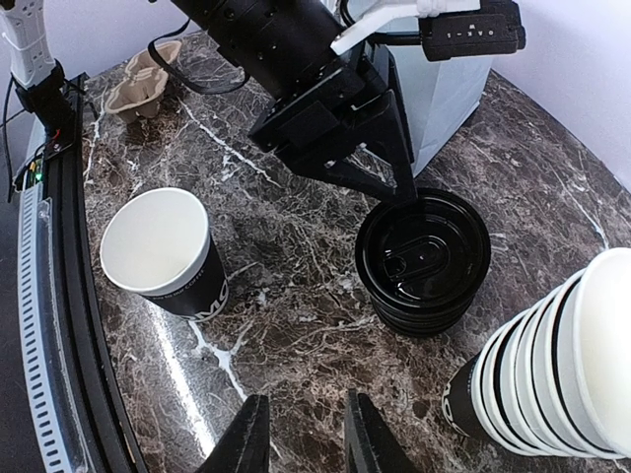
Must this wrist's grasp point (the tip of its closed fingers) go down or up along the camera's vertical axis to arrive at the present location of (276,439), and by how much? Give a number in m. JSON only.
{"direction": "down", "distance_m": 0.116}

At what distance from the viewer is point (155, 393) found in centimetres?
26.7

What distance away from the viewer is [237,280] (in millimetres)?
324

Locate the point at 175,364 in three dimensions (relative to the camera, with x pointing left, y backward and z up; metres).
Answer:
(0.121, -0.282, -0.118)

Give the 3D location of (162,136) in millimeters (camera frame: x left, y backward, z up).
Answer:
(210, -447, 146)

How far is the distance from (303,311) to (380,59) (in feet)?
0.72

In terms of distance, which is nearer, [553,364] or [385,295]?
[553,364]

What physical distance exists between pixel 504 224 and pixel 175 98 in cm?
51.4

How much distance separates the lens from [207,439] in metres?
0.24

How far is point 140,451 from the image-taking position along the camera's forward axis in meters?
0.24

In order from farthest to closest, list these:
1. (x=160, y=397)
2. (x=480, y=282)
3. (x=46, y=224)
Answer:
(x=46, y=224) → (x=160, y=397) → (x=480, y=282)

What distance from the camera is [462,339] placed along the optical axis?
0.28 metres

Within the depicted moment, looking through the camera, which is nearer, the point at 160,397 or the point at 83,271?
the point at 160,397

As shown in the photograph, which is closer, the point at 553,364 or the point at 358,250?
the point at 553,364

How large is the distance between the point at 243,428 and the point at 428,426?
23.6cm

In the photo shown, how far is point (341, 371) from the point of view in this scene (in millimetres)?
273

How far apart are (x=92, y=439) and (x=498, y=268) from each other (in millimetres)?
443

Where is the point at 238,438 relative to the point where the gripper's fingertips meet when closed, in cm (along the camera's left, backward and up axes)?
(1.6, 2.7, 0.6)

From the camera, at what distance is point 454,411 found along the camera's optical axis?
21.0 cm

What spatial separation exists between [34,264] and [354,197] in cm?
42.0

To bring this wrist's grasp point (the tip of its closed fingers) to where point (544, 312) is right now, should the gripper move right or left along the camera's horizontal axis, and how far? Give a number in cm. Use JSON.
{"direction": "right", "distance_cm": 11.0}

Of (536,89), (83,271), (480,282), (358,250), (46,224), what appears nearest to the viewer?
(480,282)

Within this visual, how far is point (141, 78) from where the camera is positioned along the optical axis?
47.6cm

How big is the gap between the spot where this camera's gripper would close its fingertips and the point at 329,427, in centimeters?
18.8

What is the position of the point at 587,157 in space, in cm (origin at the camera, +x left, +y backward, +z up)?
(-43.4, -38.8, 12.4)

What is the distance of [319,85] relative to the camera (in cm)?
13.3

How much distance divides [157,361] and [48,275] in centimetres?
20.0
